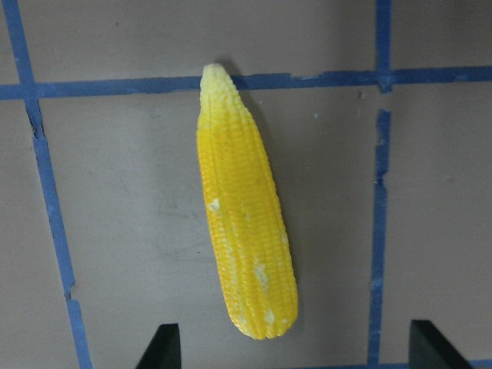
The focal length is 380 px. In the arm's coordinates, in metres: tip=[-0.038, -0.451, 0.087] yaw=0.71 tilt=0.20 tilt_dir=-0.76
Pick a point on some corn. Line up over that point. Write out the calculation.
Corn: pixel (248, 235)
Going straight down, the gripper lands at: (278, 242)
Gap right in the picture: about -0.020 m
Gap up in the picture: about 0.006 m
Picture right, in the arm's axes = (cos(yaw), sin(yaw)) = (cos(0.71), sin(0.71)) = (0.758, 0.652)
Picture up, in the arm's axes = (-sin(yaw), cos(yaw)) = (-0.652, 0.758)
Move = gap right * picture right + gap up * picture up = -0.020 * (0.758, 0.652) + 0.006 * (-0.652, 0.758) = (-0.019, -0.008) m
Goal = tip + move = (-0.038, -0.451) + (-0.019, -0.008) = (-0.057, -0.459) m
Distance to move = sqrt((-0.019)^2 + (-0.008)^2) = 0.021 m
Already lined up (within 0.02 m)? 0.021 >= 0.02, so no
